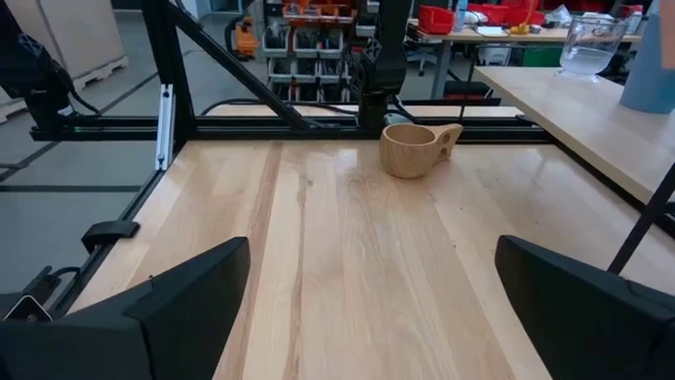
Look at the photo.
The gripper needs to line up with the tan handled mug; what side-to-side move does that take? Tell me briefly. Close to 10 cm right.
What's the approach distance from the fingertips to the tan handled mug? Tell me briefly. Roughly 41 cm.
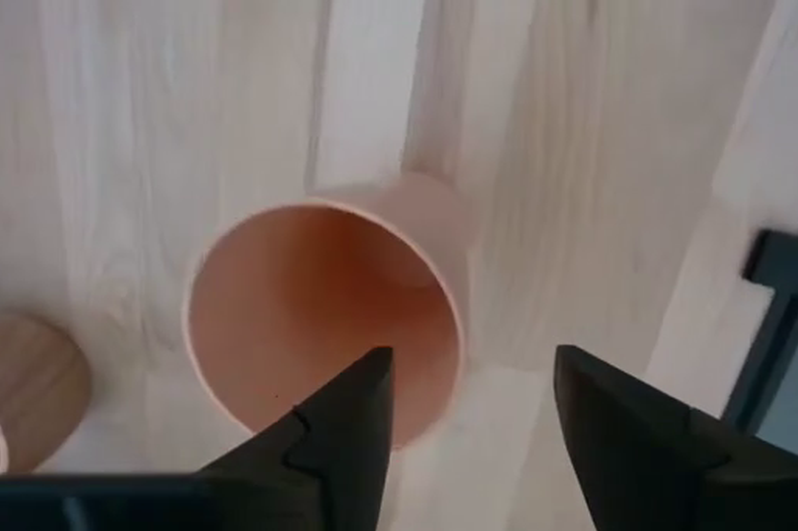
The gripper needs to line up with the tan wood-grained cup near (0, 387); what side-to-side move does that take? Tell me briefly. Close to 23 cm left.
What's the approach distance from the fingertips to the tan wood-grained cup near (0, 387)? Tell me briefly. Roughly 12 cm.
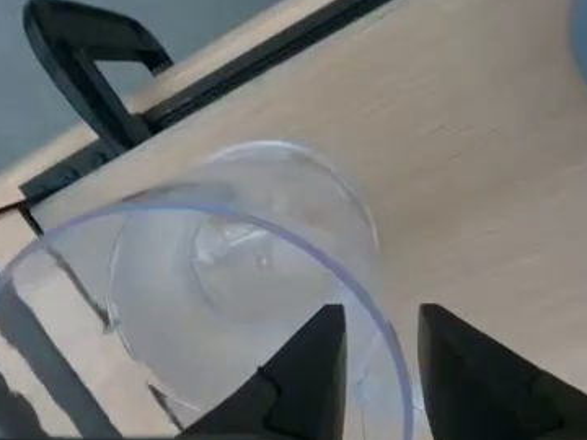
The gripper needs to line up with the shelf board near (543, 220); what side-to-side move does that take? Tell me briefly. Close to 5 cm right.
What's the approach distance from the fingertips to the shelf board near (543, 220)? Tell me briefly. Roughly 5 cm.
